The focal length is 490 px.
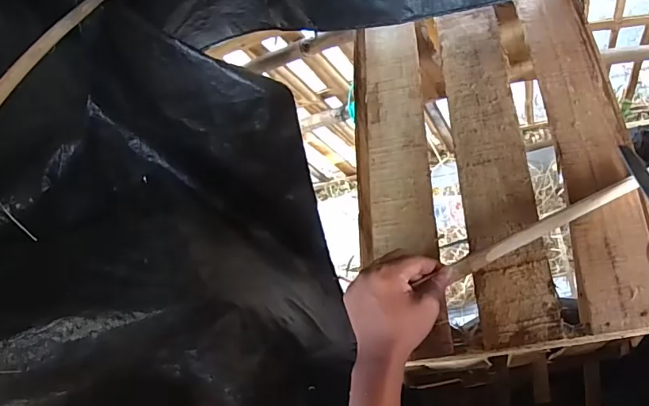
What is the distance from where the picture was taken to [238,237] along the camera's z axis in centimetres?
96.3

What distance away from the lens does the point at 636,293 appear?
41.6 cm

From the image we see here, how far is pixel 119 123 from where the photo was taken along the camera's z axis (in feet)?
2.967

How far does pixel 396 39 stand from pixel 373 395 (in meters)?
0.499

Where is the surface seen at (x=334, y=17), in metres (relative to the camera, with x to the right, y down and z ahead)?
(0.001, -0.281, 0.708)

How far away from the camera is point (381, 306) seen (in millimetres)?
450

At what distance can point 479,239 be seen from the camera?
0.521 m

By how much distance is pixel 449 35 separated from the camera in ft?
2.141

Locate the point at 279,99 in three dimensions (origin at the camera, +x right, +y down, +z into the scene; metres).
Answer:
(-0.090, -0.190, 0.890)

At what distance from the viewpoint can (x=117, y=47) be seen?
2.604ft

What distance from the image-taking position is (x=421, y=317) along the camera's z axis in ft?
1.462

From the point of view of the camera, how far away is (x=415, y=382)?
2.441 feet

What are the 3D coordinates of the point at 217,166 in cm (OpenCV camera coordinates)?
(-21.6, -7.6, 96.1)
